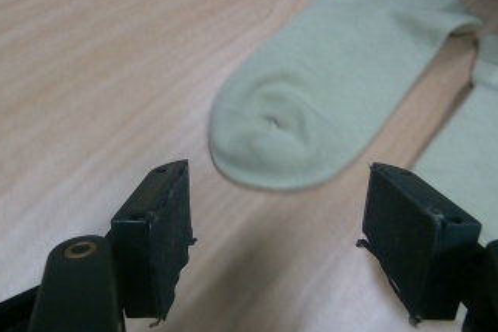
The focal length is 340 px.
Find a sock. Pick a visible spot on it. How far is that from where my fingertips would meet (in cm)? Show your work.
Where the fingertips would meet: pixel (276, 198), depth ~ 11.4 cm
Sock: pixel (309, 98), depth ~ 17.5 cm
Forward = object depth - fingertip depth = 17.5 - 11.4 = 6.1 cm
Right of the fingertips ~ 2.2 cm
Down from the fingertips ~ -4.8 cm
Total distance = sqrt(forward**2 + right**2 + down**2) = sqrt(6.1**2 + 2.2**2 + (-4.8)**2) = 8.1 cm
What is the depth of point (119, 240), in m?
0.072
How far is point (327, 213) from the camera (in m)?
0.152
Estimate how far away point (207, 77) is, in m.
0.172
